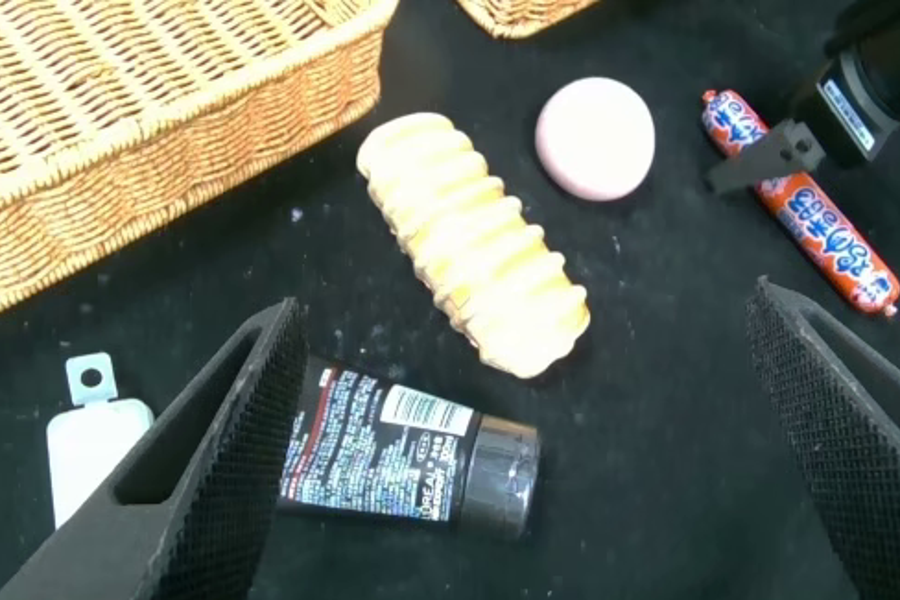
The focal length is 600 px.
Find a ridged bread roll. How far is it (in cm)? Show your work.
Pixel: (511, 301)
Edge pixels: (380, 125), (557, 357)
Apparent size = sqrt((557 - 380)**2 + (357 - 125)**2) = 292 px
Actual size ~ 14.4 cm
Depth = focal length * actual size / apparent size = 600 * 14.4 / 292 = 29.6 cm
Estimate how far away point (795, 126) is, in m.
0.320
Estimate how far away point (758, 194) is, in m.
0.380
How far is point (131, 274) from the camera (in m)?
0.270
